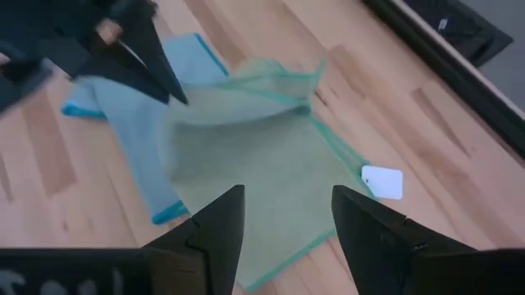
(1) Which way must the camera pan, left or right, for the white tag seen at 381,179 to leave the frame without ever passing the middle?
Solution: Left.
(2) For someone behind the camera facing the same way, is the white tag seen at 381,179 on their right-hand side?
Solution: Yes.
